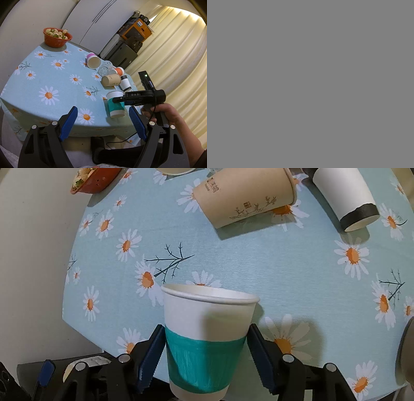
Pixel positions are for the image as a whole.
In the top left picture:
Q1. please estimate depth for the daisy-print cloth at <51, 77>
Measure in m.
A1. 0.24 metres

Q2. Is the camera more than 0.11 metres away from the surface at <82, 115>?
A2. yes

Q3. Which of the two, the surface at <83, 122> or the surface at <104, 81>, is further from the camera?
A3. the surface at <104, 81>

Q4. So how far is the surface at <119, 128> from the surface at <83, 122>? Measure in m.
A4. 0.19 metres

